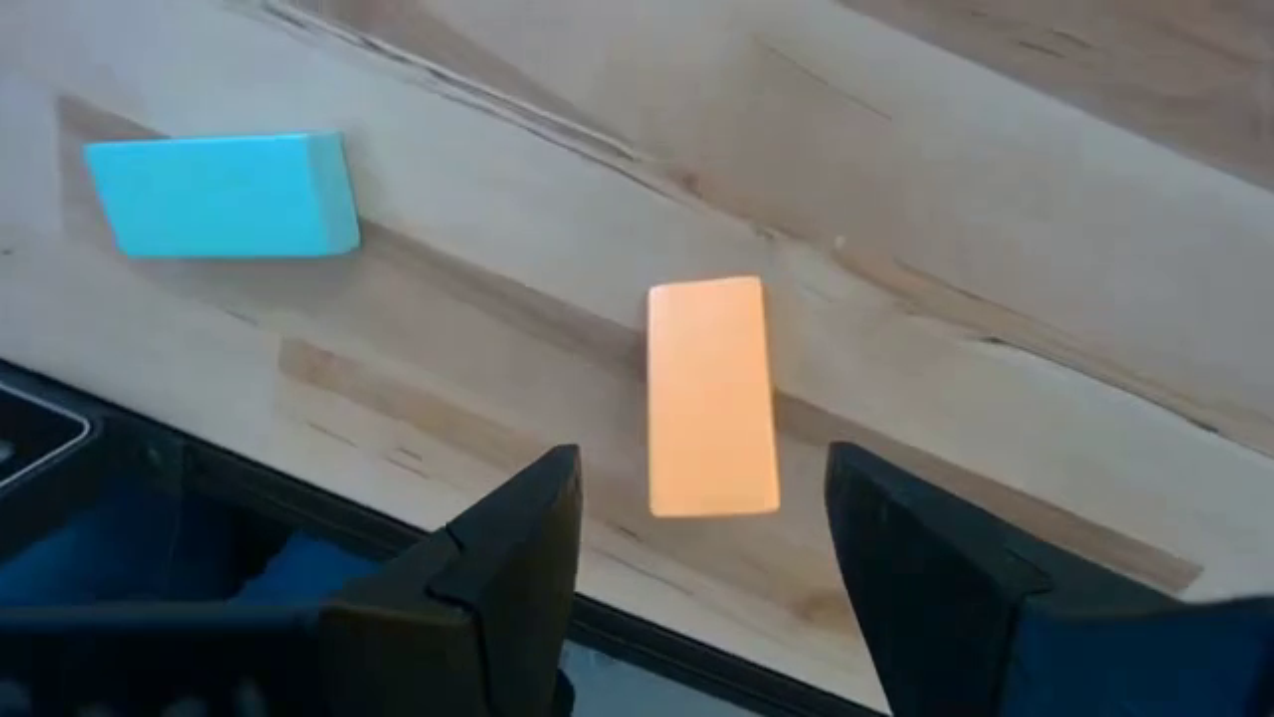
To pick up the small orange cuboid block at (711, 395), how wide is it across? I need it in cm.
2.9 cm
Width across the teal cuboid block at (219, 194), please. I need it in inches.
1.3 in
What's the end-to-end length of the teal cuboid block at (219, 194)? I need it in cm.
6.5 cm
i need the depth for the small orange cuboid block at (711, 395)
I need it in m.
0.147 m
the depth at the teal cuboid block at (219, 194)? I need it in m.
0.160 m
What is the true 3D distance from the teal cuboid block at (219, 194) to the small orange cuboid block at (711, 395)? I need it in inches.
5.2 in
